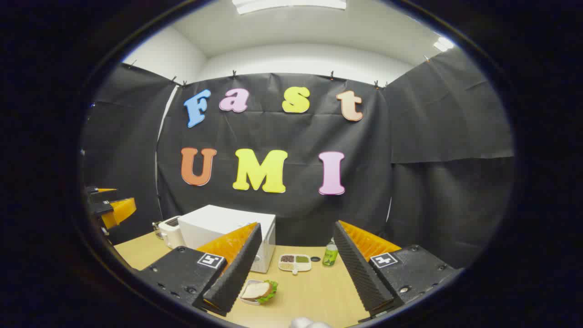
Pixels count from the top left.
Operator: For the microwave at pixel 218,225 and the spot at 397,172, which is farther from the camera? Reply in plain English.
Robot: The spot at 397,172, it's more distant.
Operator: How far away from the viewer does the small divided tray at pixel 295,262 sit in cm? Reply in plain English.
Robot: Somewhere near 58.8 cm.
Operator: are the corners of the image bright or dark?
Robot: the corners are dark, with black surrounding the round fisheye view.
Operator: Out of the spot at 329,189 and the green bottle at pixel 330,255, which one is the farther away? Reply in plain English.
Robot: The spot at 329,189 is the more distant one.
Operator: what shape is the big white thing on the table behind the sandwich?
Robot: it's boxy, with a flat top and straight sides.
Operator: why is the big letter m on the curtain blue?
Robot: it isn't blue, the letter m is yellow.
